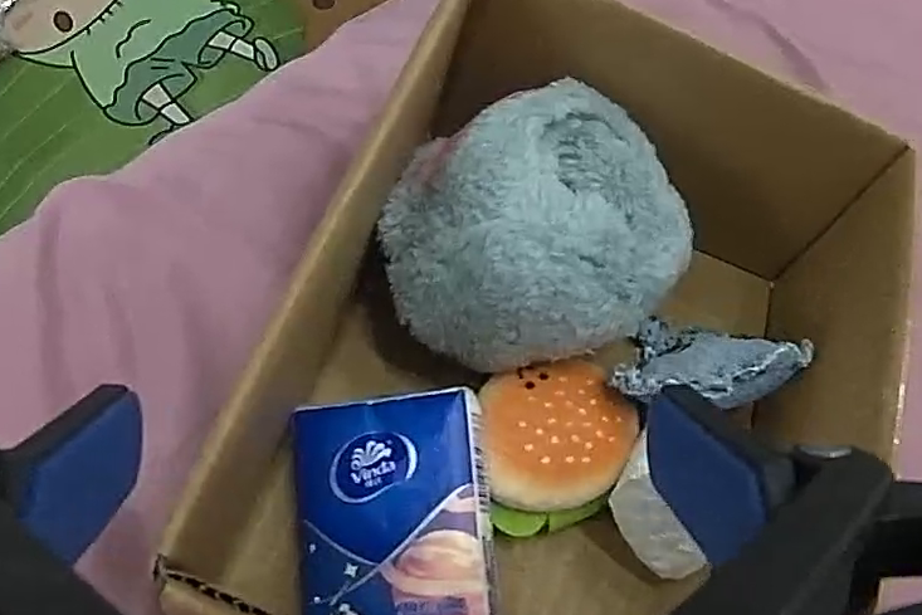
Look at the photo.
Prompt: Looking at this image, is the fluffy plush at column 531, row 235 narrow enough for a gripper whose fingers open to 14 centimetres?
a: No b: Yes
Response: b

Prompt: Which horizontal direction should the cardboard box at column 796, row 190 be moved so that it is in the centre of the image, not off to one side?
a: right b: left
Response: b

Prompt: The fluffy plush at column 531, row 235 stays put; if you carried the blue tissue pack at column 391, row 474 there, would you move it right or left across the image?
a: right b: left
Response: a

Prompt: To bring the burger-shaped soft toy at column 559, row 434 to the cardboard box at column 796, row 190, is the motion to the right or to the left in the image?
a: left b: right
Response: b

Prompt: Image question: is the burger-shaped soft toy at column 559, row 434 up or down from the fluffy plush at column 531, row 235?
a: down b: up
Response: a

